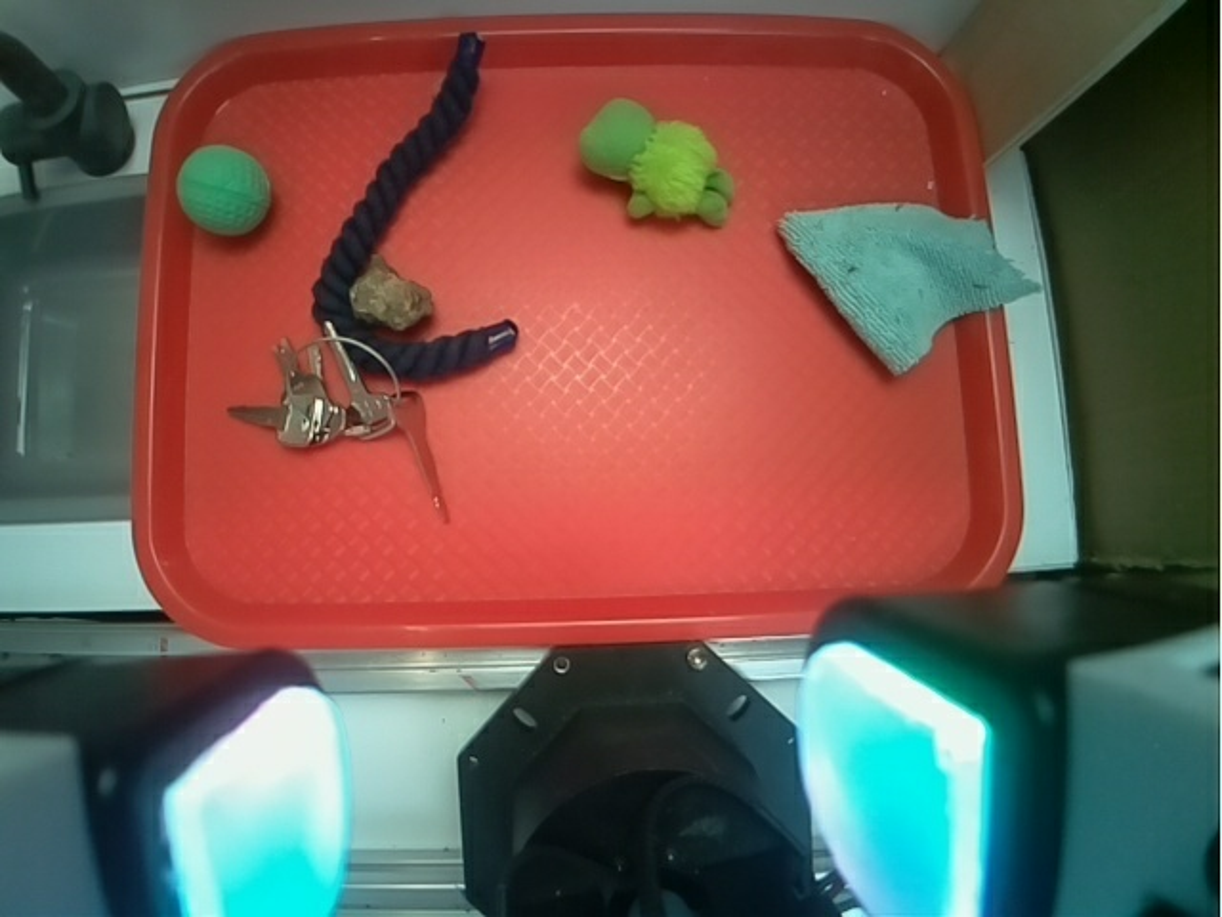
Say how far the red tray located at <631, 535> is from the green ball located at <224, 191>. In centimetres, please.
Taking depth into account, the red tray located at <631, 535> and the green ball located at <224, 191> are 24.8 centimetres apart.
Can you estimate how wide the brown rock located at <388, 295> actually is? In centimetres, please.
For the brown rock located at <388, 295>, the width is 3.2 centimetres.
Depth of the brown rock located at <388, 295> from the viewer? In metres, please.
The brown rock located at <388, 295> is at a depth of 0.276 metres.
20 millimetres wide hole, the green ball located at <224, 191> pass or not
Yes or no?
No
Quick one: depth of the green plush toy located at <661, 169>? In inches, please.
From the lens, the green plush toy located at <661, 169> is about 11.1 inches away.
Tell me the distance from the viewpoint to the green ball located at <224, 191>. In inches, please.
Along the camera's viewing axis, the green ball located at <224, 191> is 11.1 inches out.
